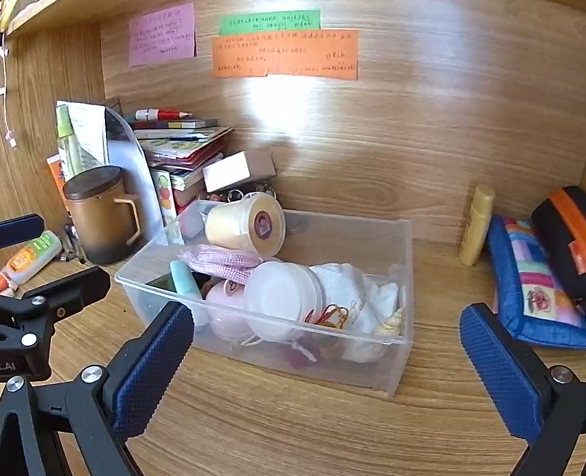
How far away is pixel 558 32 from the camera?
0.21 m

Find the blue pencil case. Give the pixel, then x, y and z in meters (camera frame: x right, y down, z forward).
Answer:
(531, 293), at (0.217, 0.055, 0.232)

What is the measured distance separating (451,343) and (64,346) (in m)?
0.41

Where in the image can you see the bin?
(396, 364)

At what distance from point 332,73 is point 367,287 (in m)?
0.26

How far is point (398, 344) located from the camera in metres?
0.20

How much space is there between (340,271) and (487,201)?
198 mm

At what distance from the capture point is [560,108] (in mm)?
262

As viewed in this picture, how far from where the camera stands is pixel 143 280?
0.30 metres

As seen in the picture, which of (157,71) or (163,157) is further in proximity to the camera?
(157,71)

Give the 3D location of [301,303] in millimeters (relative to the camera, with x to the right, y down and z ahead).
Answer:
(6, 49, 236)

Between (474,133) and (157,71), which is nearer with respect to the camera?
(474,133)

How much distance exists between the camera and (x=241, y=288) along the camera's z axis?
288 millimetres

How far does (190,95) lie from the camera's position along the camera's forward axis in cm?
44.2

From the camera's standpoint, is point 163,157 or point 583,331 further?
point 163,157

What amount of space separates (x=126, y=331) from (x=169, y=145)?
0.768 feet

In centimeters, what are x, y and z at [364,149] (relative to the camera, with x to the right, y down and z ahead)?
(9.1, -11.4, 39.5)

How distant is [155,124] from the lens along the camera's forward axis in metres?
0.43

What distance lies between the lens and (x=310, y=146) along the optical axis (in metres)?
0.42
